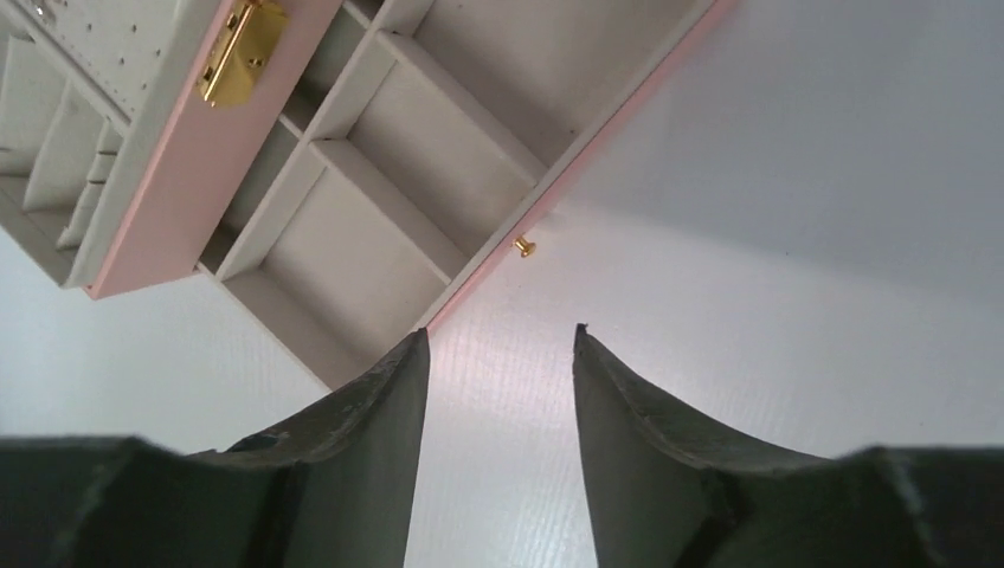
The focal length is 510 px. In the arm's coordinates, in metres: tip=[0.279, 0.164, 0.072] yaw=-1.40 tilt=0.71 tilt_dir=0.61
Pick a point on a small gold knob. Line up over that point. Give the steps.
Small gold knob: pixel (525, 245)
Spot straight below the gripper: (557, 285)
Gap right in the picture ≈ -0.012 m
Gap up in the picture ≈ 0.017 m
Picture right, in the arm's axes = (cos(yaw), sin(yaw)) = (cos(-1.40), sin(-1.40)) = (0.170, -0.985)
Picture up, in the arm's axes = (-sin(yaw), cos(yaw)) = (0.985, 0.170)
Move = gap right * picture right + gap up * picture up = -0.012 * (0.170, -0.985) + 0.017 * (0.985, 0.170) = (0.015, 0.015) m
New position = tip + move = (0.279, 0.164) + (0.015, 0.015) = (0.294, 0.179) m
Distance to move = sqrt(0.015^2 + 0.015^2) = 0.021 m
Already lined up (within 0.02 m)? 0.021 >= 0.02, so no
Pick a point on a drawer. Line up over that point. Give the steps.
Drawer: pixel (462, 97)
Spot straight below the gripper: (557, 285)
Gap right in the picture ≈ -0.037 m
Gap up in the picture ≈ 0.073 m
Picture right, in the arm's axes = (cos(yaw), sin(yaw)) = (cos(-1.40), sin(-1.40)) = (0.170, -0.985)
Picture up, in the arm's axes = (-sin(yaw), cos(yaw)) = (0.985, 0.170)
Move = gap right * picture right + gap up * picture up = -0.037 * (0.170, -0.985) + 0.073 * (0.985, 0.170) = (0.066, 0.049) m
New position = tip + move = (0.279, 0.164) + (0.066, 0.049) = (0.345, 0.213) m
Distance to move = sqrt(0.066^2 + 0.049^2) = 0.082 m
Already lined up (within 0.02 m)? 0.082 >= 0.02, so no
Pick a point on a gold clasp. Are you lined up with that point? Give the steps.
Gold clasp: pixel (256, 23)
Spot straight below the gripper: (557, 285)
Gap right in the picture ≈ -0.079 m
Gap up in the picture ≈ 0.092 m
Picture right, in the arm's axes = (cos(yaw), sin(yaw)) = (cos(-1.40), sin(-1.40)) = (0.170, -0.985)
Picture up, in the arm's axes = (-sin(yaw), cos(yaw)) = (0.985, 0.170)
Move = gap right * picture right + gap up * picture up = -0.079 * (0.170, -0.985) + 0.092 * (0.985, 0.170) = (0.077, 0.093) m
New position = tip + move = (0.279, 0.164) + (0.077, 0.093) = (0.356, 0.257) m
Distance to move = sqrt(0.077^2 + 0.093^2) = 0.121 m
Lined up (within 0.02 m)? 0.121 >= 0.02, so no
